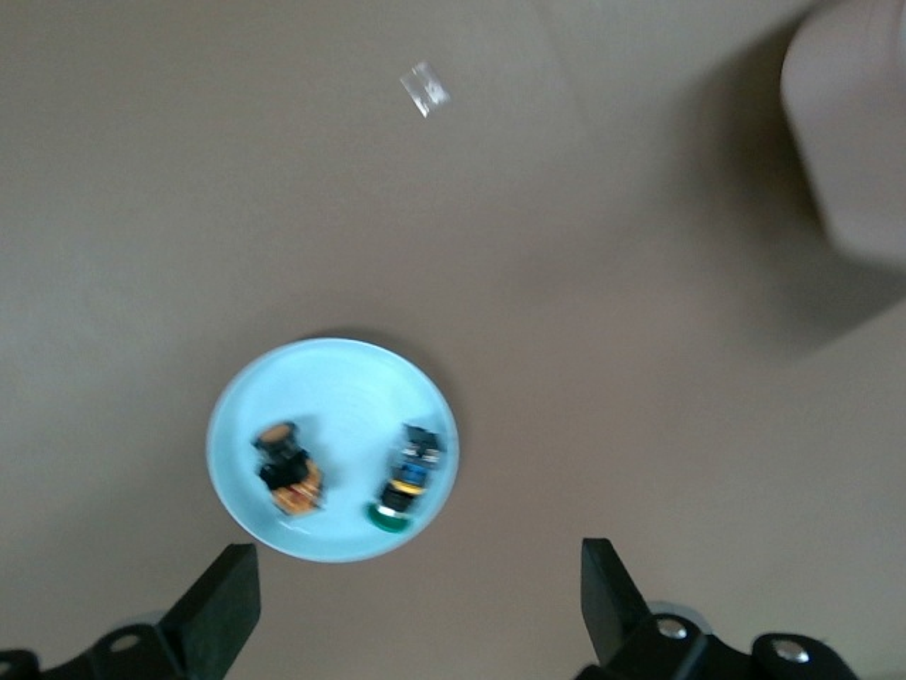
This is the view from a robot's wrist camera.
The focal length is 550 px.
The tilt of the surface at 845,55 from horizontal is 77 deg.
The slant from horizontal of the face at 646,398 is 0 deg.
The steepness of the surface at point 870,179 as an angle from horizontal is 76 deg.
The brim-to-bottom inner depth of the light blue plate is 2 cm.
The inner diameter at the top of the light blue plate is 18 cm.
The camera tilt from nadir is 16 deg.
